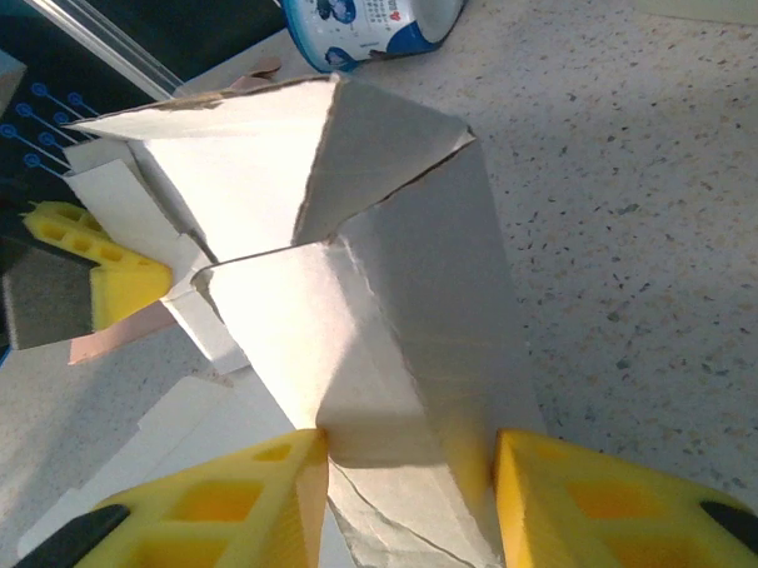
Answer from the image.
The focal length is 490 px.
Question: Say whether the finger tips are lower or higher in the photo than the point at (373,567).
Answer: higher

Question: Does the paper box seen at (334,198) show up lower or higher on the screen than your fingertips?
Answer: higher

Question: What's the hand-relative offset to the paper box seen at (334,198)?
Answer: left by 1.0cm, up by 5.2cm, back by 0.5cm

